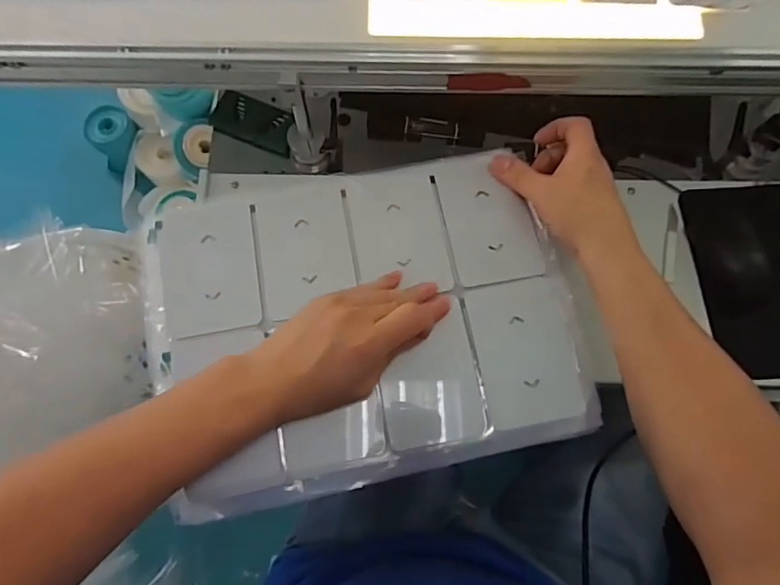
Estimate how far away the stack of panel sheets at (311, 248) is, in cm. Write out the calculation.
Endpoints: (150, 371), (566, 278)
Actual size ≈ 36.4 cm
Size in pixels = sqrt((566 - 150)^2 + (371 - 278)^2) = 426 px
Focal length ≈ 500 px
Distance from the camera = focal length * actual size / size in pixels = 500 * 36.4 / 426 = 42.7 cm
